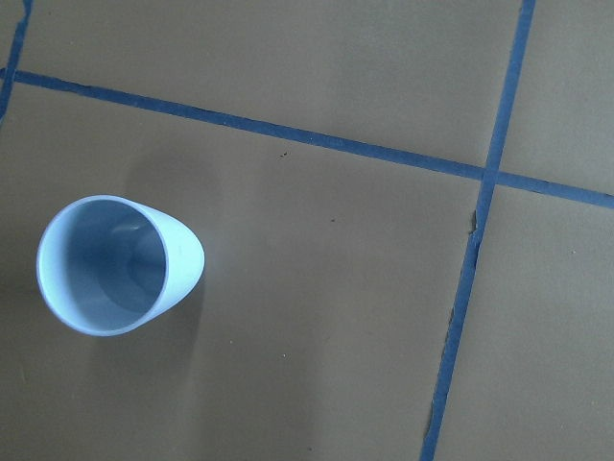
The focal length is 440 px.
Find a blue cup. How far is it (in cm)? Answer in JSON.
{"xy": [118, 261], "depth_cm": 32.9}
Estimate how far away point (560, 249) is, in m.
0.33
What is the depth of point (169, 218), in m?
0.30
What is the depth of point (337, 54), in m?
0.35
